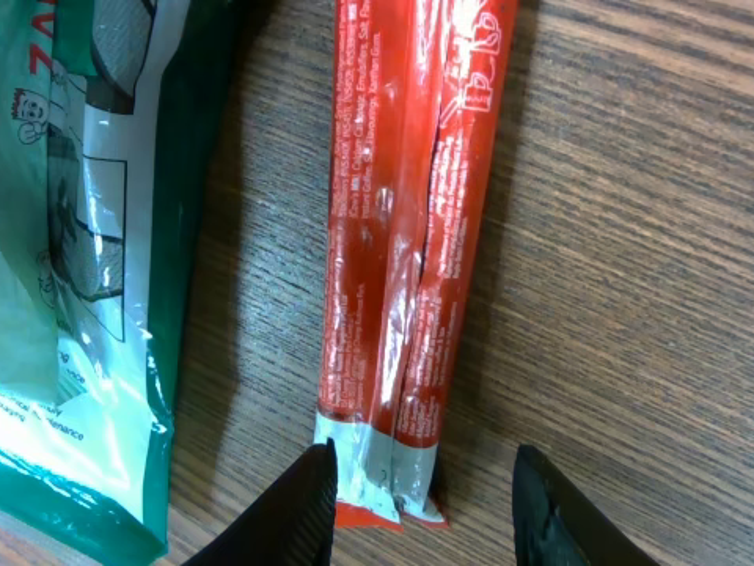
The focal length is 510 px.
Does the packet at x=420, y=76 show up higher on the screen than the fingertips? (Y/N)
Y.
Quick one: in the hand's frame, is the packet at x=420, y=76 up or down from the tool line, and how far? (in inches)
The gripper should go 2.6 inches up.
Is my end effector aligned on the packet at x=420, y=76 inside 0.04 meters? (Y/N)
N.
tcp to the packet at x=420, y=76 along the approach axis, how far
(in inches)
About 0.5 inches along the axis.
